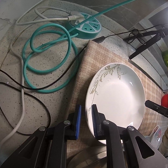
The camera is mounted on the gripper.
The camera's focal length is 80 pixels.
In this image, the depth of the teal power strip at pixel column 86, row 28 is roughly 19.6 cm.
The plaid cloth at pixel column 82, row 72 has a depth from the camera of 15.7 cm.
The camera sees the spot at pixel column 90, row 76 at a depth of 16.4 cm.
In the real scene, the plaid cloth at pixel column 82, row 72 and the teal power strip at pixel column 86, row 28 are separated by 14.4 cm, point to point.
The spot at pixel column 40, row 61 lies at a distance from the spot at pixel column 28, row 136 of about 18.2 cm.
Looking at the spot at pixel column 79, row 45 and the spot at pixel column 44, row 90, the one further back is the spot at pixel column 79, row 45.
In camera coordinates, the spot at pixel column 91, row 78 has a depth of 16.5 cm.
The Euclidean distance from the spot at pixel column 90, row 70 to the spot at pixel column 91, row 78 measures 1.7 cm.
